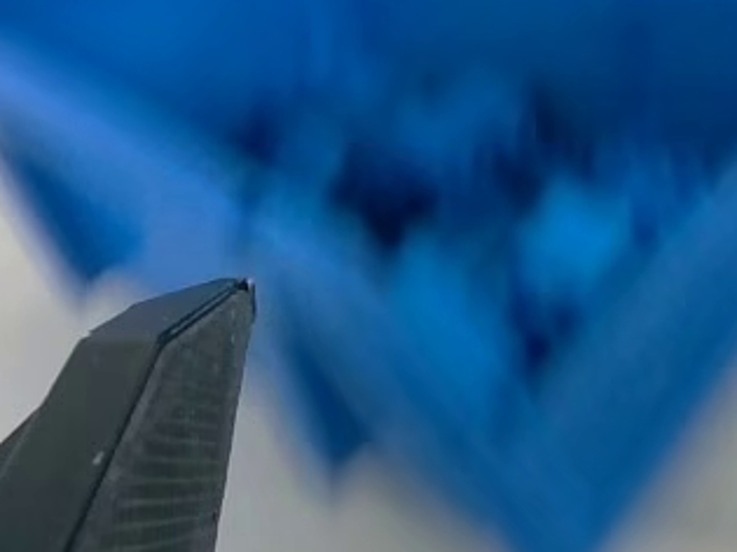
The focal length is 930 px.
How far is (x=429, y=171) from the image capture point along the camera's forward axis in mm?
214

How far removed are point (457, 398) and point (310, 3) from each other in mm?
150

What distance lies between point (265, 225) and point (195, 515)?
6.1cm

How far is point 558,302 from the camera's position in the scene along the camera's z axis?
16.4cm

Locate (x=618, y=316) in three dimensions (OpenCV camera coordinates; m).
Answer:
(0.039, 0.006, 0.143)

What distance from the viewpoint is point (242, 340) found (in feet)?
0.331

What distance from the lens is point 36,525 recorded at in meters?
0.063

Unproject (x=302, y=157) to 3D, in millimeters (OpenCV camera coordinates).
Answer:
(-16, -30, 233)

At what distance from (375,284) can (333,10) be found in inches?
5.55

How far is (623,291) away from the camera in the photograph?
0.478ft

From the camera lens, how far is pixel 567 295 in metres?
0.165

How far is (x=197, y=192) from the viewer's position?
14.4cm

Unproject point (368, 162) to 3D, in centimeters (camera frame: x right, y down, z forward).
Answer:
(0.0, -2.7, 22.2)

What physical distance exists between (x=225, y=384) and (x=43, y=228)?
0.473ft

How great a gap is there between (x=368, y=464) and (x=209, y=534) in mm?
92

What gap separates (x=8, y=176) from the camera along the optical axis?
0.717 feet

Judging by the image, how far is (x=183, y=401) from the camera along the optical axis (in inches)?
3.15
